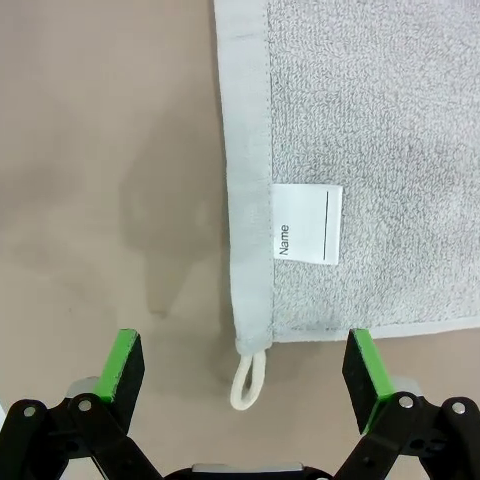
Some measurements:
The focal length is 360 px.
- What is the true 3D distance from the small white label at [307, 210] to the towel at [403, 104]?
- about 5.8 centimetres
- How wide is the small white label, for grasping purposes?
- about 2.7 centimetres
